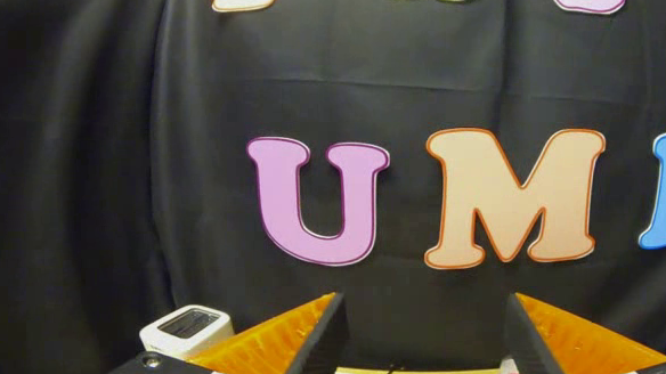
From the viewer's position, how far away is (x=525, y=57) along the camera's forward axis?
56.3cm

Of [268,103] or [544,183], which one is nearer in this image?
[544,183]

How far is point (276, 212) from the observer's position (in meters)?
0.77

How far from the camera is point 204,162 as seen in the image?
32.00 inches

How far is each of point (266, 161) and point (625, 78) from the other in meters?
0.76

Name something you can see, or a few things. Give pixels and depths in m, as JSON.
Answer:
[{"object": "white boxy appliance", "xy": [187, 328], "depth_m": 0.671}]

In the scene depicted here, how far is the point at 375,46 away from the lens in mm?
642

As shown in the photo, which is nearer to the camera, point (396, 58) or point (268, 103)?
point (396, 58)

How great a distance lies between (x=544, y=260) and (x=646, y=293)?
10.18 inches

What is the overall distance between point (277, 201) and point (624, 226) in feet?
2.37

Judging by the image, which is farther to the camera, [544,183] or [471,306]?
[471,306]

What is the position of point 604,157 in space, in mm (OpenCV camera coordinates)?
(509, -47, 550)

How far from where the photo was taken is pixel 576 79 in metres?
0.54

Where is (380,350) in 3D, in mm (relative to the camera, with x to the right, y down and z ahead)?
(86, 449, 799)

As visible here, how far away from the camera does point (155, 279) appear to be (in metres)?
0.88

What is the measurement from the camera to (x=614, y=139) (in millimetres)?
537

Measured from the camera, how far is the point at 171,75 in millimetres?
798

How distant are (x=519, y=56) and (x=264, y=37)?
1.716 ft
